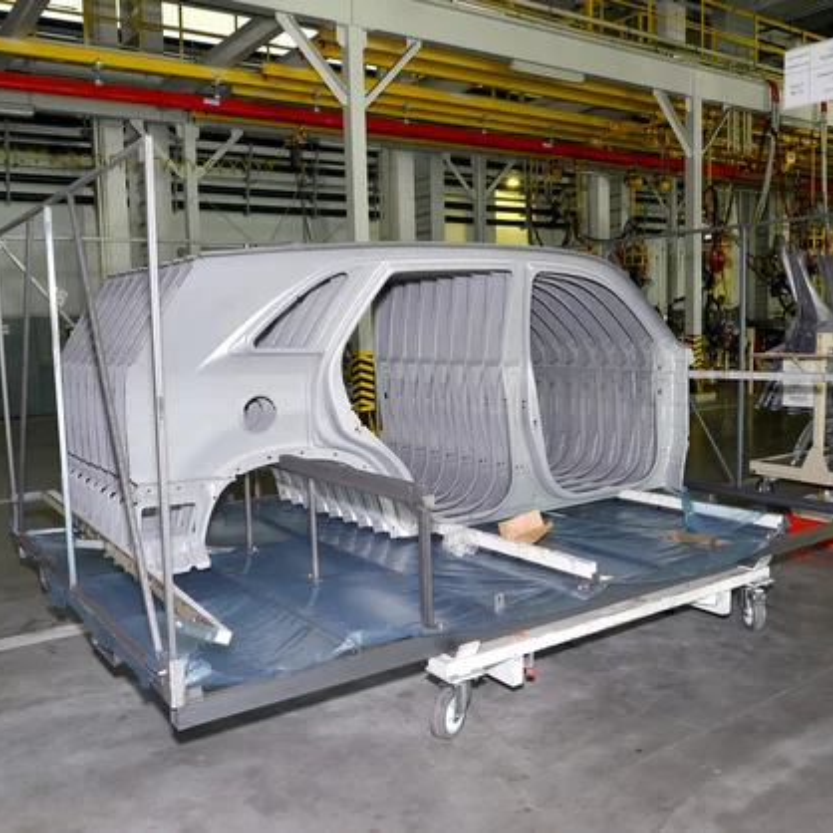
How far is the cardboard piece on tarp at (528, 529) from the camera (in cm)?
441.8
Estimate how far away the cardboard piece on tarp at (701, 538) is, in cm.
442.0
